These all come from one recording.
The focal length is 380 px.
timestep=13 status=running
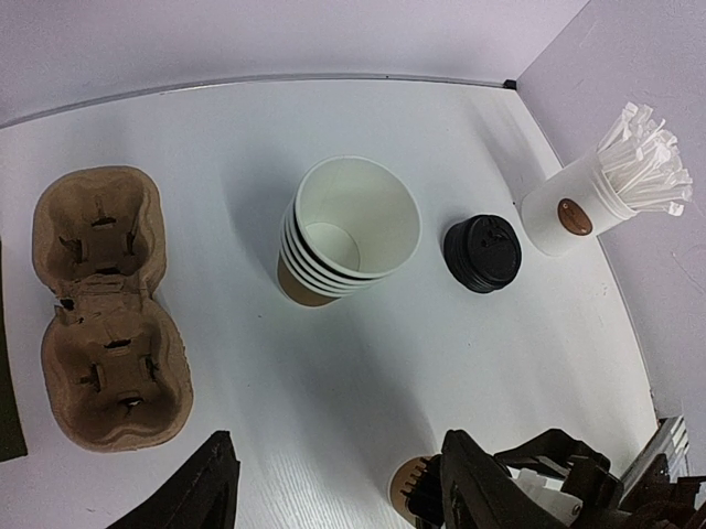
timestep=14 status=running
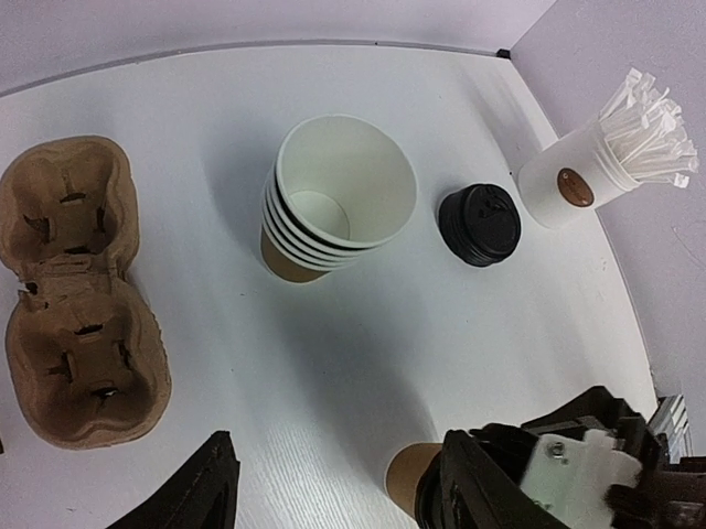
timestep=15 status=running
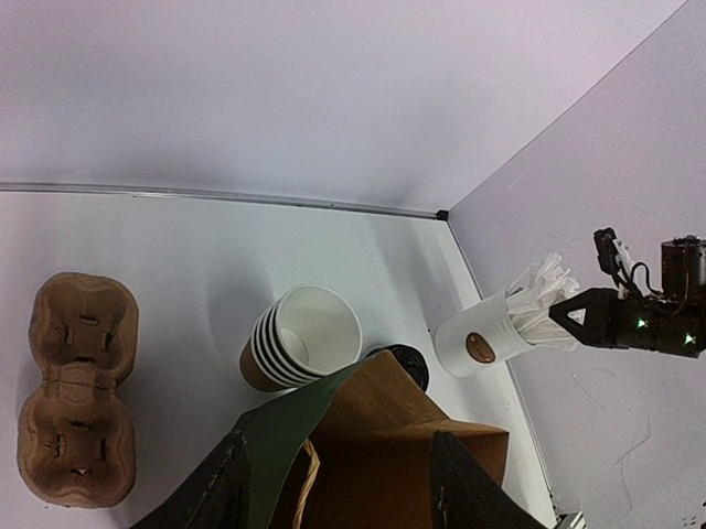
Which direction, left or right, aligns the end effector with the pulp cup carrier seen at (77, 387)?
Left
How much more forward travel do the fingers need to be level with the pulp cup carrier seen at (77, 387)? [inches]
4.7 inches
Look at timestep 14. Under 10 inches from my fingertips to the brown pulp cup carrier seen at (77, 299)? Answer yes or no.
Yes
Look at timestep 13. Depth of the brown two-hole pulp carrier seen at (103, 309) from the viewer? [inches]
8.7 inches
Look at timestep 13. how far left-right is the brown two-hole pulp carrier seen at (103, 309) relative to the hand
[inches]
Left by 6.4 inches
